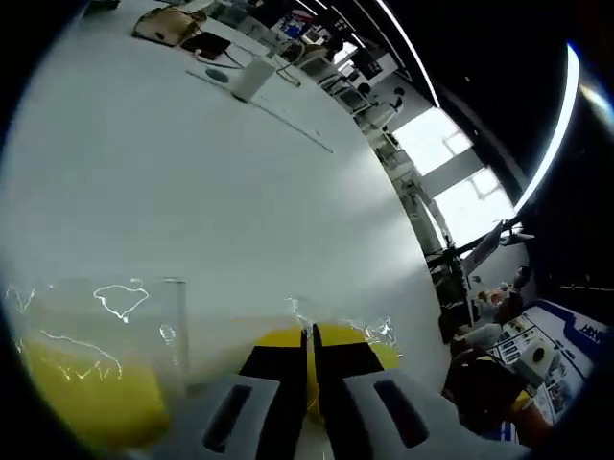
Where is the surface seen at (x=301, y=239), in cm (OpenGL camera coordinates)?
(-0.9, -0.8, -18.8)

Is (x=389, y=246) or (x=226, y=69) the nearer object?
(x=226, y=69)

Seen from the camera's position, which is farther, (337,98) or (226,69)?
(337,98)

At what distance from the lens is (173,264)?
0.094 metres

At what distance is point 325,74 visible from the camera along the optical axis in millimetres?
1873

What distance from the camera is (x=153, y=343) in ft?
0.214

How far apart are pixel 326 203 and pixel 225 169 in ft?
0.454

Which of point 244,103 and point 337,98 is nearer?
point 244,103

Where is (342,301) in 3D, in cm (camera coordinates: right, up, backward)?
(3.0, -7.0, -18.9)

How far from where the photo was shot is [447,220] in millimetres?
3802

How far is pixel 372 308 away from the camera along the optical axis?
225 mm

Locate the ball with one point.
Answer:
(372, 347)

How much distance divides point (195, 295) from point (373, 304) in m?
0.204

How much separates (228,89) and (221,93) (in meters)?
0.022

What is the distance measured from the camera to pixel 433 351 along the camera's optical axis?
33.8cm

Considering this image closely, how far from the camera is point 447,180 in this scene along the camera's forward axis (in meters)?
3.900

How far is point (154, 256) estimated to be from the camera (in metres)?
0.087

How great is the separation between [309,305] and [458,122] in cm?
596.4
